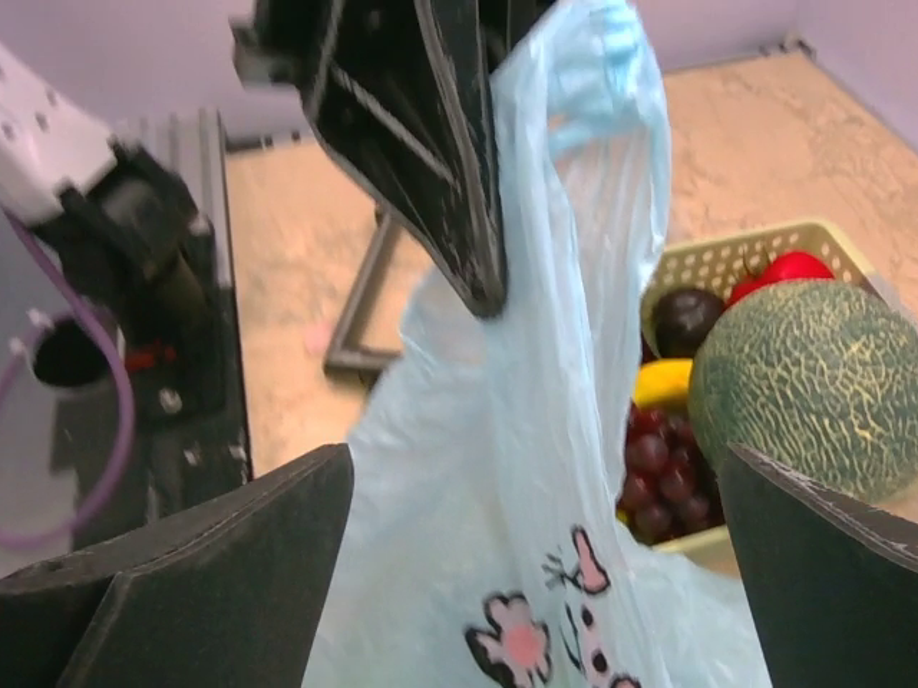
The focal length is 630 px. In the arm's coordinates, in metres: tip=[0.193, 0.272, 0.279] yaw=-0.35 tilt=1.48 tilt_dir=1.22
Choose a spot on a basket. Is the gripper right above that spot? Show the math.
Basket: pixel (707, 264)
Where the gripper would land: (534, 680)
Gap right in the picture ≈ 0.131 m
Gap up in the picture ≈ 0.276 m
Picture right, in the arm's axes = (cos(yaw), sin(yaw)) = (cos(-0.35), sin(-0.35)) = (0.939, -0.343)
Picture up, in the arm's axes = (-sin(yaw), cos(yaw)) = (0.343, 0.939)
Move = gap right · picture right + gap up · picture up = 0.131 · (0.939, -0.343) + 0.276 · (0.343, 0.939) = (0.218, 0.214) m
Target = tip + move = (0.193, 0.272) + (0.218, 0.214) = (0.411, 0.486) m
Distance to move = √(0.218² + 0.214²) = 0.305 m
Lined up (within 0.02 m)? 0.305 ≥ 0.02, so no
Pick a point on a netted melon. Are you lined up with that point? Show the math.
Netted melon: pixel (812, 386)
Where the gripper would land: (534, 680)
Gap right in the picture ≈ 0.119 m
Gap up in the picture ≈ 0.082 m
Picture right, in the arm's axes = (cos(yaw), sin(yaw)) = (cos(-0.35), sin(-0.35)) = (0.939, -0.343)
Picture up, in the arm's axes = (-sin(yaw), cos(yaw)) = (0.343, 0.939)
Move = gap right · picture right + gap up · picture up = 0.119 · (0.939, -0.343) + 0.082 · (0.343, 0.939) = (0.140, 0.036) m
Target = tip + move = (0.193, 0.272) + (0.140, 0.036) = (0.333, 0.308) m
Distance to move = √(0.140² + 0.036²) = 0.145 m
Lined up (within 0.02 m)? 0.145 ≥ 0.02, so no
